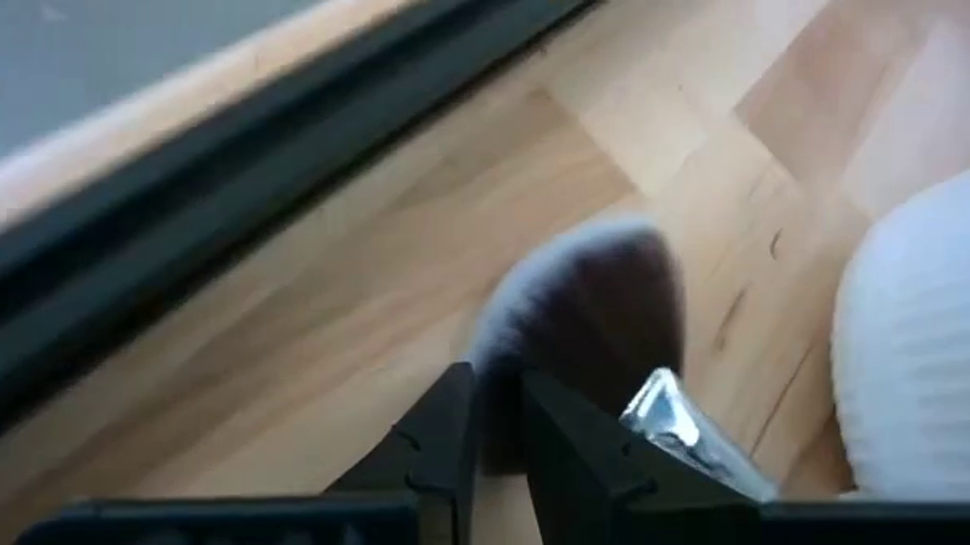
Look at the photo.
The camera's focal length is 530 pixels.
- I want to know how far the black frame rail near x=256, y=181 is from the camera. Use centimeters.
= 9.6
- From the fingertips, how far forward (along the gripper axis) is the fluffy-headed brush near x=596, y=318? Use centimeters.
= 2.0
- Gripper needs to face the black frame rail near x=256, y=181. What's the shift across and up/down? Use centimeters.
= left by 4.6 / up by 4.2
